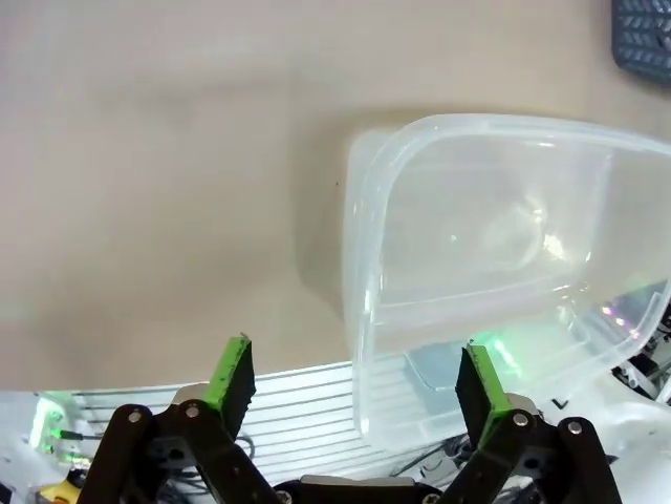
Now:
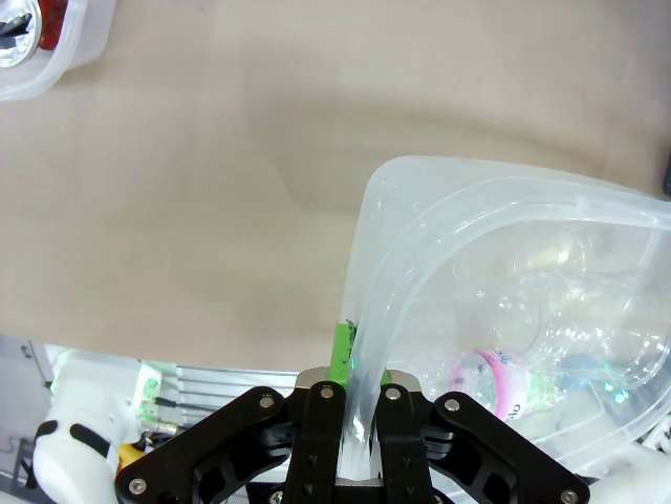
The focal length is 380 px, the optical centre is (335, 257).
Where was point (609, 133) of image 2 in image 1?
out of view
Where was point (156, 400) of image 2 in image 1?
[62, 434]
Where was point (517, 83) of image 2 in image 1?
out of view
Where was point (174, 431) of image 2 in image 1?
[90, 465]
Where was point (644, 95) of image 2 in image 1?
out of view
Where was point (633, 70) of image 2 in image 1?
out of view
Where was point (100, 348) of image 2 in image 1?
out of view
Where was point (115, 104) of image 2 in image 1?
out of view
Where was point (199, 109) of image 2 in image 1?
out of view
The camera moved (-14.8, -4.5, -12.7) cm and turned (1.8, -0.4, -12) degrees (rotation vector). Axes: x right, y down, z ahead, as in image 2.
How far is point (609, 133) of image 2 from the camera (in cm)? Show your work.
In image 1: out of view, so can't triangulate
Depth: about 32.5 cm
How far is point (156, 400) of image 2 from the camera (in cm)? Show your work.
In image 1: (62, 434)
Lens distortion: too large to triangulate
Depth: about 52.2 cm
